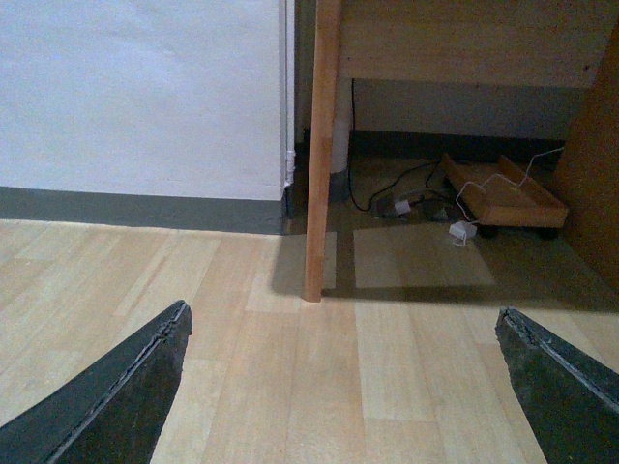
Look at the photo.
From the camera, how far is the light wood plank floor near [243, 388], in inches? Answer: 27.5 inches.
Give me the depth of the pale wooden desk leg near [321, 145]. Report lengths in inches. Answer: 28.6 inches.
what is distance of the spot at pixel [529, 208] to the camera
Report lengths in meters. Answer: 1.131 meters.
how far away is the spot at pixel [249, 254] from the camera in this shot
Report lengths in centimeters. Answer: 104.7 centimeters.
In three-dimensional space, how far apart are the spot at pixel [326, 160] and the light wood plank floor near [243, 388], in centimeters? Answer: 44.8 centimeters.
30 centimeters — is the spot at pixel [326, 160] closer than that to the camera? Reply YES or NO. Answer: NO.
